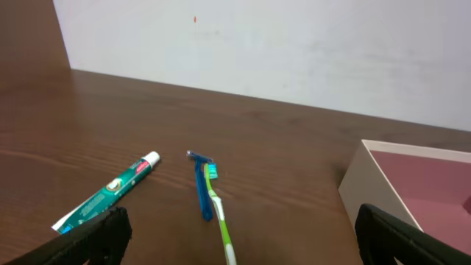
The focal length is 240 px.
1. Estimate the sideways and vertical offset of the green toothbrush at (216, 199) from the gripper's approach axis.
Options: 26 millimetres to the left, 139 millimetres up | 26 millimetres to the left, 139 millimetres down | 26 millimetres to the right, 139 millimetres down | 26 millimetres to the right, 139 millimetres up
26 millimetres to the left, 139 millimetres down
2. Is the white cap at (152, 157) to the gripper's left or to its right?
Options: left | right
left
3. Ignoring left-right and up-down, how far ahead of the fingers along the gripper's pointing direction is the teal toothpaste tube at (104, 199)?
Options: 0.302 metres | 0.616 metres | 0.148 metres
0.148 metres
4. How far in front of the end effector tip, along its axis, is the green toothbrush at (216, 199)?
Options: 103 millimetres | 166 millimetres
166 millimetres
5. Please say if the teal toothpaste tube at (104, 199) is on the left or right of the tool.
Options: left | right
left
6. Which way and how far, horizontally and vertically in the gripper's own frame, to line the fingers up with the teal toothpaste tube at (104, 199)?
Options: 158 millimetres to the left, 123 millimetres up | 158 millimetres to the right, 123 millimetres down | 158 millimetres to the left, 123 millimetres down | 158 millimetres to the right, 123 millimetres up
158 millimetres to the left, 123 millimetres down
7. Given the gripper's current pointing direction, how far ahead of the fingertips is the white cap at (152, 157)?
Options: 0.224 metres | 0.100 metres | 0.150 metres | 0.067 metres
0.224 metres
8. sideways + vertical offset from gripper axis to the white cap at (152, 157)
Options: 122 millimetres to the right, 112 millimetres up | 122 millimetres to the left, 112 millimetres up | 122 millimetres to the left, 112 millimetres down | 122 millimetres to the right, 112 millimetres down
122 millimetres to the left, 112 millimetres down
